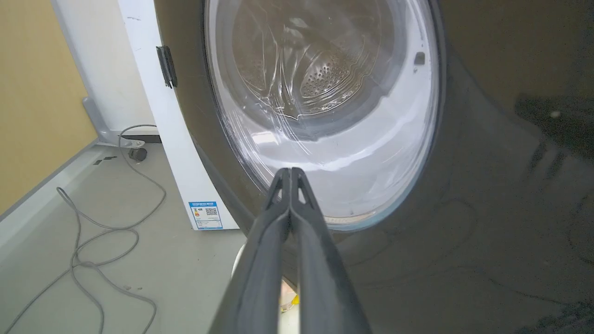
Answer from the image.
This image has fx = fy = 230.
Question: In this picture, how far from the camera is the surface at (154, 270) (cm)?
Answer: 58.2 centimetres

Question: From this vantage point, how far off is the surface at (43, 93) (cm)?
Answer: 72.1 centimetres

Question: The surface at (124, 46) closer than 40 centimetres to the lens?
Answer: no

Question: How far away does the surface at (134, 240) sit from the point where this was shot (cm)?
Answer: 65.4 centimetres

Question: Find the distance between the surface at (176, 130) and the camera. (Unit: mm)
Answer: 459 millimetres

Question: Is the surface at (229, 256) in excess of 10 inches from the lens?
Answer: yes

